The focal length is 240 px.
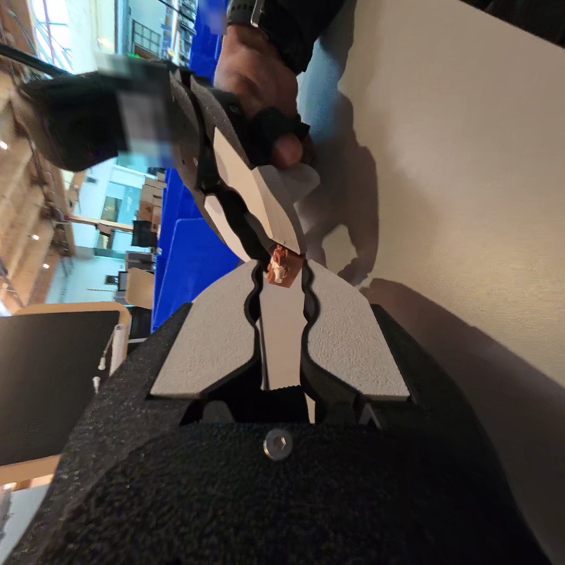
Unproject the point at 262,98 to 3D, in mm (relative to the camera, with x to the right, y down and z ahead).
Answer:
(-15, -135, 173)

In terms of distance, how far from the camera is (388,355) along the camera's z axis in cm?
7.3

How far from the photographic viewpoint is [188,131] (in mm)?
164

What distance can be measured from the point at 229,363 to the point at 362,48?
10.13 inches

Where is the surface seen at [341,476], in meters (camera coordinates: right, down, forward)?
(0.011, 0.036, 0.045)

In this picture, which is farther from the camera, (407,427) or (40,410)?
(40,410)

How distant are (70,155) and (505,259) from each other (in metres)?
0.24

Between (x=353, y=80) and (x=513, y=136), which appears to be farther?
(x=353, y=80)

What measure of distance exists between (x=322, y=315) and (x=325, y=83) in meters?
0.25

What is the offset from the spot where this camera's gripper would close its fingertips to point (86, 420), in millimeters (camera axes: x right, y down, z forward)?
(-46, 44, -86)

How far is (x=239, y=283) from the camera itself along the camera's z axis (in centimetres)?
10.5

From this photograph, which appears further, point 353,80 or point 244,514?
point 353,80

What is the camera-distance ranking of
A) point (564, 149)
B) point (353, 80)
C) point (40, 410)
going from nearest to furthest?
point (564, 149) → point (353, 80) → point (40, 410)

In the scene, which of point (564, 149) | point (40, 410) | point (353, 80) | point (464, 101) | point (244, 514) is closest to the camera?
point (244, 514)

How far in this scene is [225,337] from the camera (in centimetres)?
7.8

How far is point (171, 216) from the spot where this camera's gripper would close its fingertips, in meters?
0.45

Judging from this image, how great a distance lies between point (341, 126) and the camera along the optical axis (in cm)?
20.4

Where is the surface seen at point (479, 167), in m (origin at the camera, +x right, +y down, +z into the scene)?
(0.096, -0.056, 0.115)

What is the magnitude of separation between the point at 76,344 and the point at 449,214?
708 mm

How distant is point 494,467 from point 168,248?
0.61 metres

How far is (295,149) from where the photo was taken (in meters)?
0.15

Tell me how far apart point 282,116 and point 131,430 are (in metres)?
0.17

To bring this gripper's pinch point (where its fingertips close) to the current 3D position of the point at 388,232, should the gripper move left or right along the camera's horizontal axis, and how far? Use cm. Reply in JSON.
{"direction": "right", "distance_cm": 7.0}

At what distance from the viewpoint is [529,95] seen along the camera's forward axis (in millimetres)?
102

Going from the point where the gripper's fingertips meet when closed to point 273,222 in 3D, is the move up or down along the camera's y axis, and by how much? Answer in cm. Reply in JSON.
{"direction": "up", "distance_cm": 2.5}

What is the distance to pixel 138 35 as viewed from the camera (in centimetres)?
456.9

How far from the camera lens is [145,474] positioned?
4.5 cm
